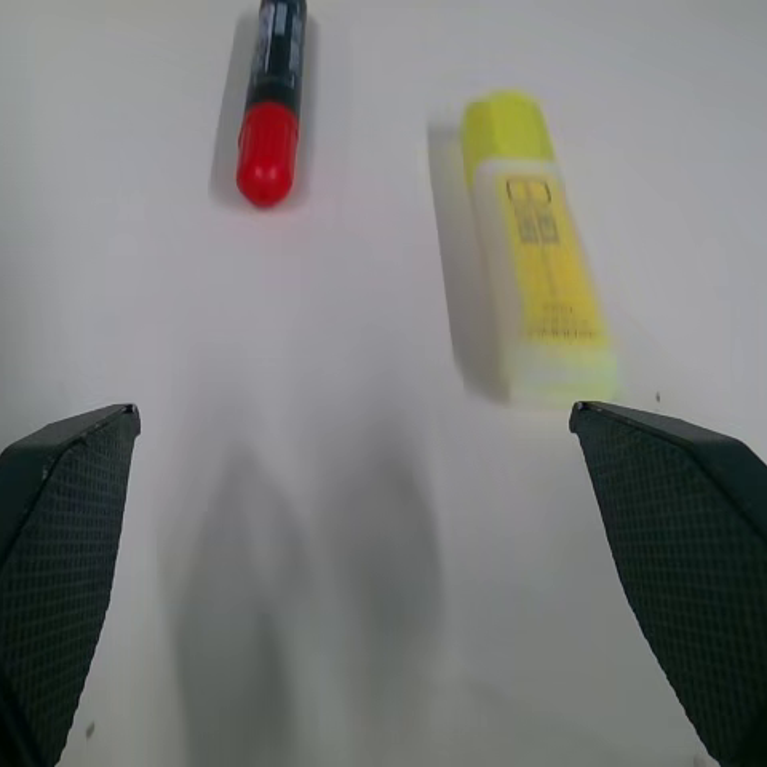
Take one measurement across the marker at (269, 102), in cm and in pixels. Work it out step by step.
Physical span ≈ 1.7 cm
Opposite edges: (245, 101), (299, 105)
Span in the image = √((299 - 245)² + (105 - 101)²) = 54 px
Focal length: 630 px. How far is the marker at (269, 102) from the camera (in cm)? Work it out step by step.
Distance from the camera = focal length · physical span / span in the image = 630 · 1.7 / 54 = 19.8 cm
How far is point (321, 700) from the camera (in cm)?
12.3
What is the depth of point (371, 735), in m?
0.120
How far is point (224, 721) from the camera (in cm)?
12.0
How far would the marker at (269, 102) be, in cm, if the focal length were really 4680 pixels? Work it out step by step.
Distance from the camera = focal length · physical span / span in the image = 4680 · 1.7 / 54 = 147.3 cm
